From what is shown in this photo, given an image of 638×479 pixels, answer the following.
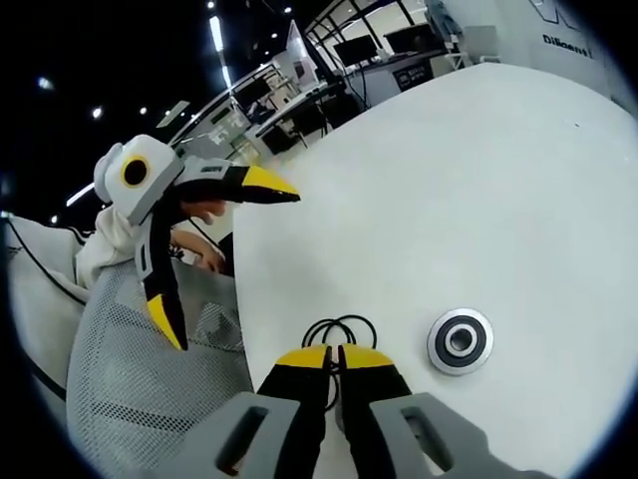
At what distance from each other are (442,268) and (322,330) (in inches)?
4.22

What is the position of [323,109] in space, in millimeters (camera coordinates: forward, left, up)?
(2433, 89, 1849)

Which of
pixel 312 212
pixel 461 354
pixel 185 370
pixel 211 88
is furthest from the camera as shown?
pixel 211 88

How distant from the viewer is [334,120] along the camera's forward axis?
7.897 feet

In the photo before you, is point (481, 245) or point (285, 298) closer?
point (481, 245)

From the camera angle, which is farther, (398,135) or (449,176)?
(398,135)

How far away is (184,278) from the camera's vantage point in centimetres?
23.3

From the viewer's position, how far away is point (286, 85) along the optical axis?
320.4 cm

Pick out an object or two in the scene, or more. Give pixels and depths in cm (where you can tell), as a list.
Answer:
- rings [339,327]
- mesh chair [151,390]
- wheel [460,340]: 9.3 cm

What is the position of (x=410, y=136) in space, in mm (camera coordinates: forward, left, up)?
(286, -127, 174)

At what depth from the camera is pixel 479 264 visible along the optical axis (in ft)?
0.419

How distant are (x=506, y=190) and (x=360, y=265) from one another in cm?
16.6

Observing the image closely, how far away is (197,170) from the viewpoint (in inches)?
6.20

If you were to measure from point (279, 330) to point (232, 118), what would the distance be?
5.328 m

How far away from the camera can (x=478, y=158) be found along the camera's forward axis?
18.7 centimetres

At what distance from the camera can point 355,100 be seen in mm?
2019

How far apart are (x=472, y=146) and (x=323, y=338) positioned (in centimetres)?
28.0

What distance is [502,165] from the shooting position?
16.2 cm
